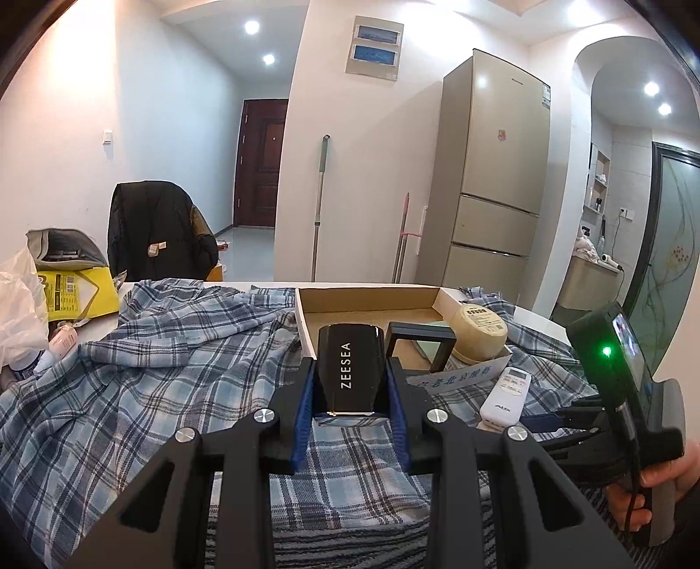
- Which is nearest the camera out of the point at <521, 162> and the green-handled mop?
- the point at <521, 162>
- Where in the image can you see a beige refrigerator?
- <499, 175>
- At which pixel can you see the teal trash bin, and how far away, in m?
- not in view
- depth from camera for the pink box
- not in the image
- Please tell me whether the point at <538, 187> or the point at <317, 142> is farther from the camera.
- the point at <317, 142>
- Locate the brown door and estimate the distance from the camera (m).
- <260, 162>, 3.674 metres
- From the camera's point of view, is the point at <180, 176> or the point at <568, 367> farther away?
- the point at <180, 176>
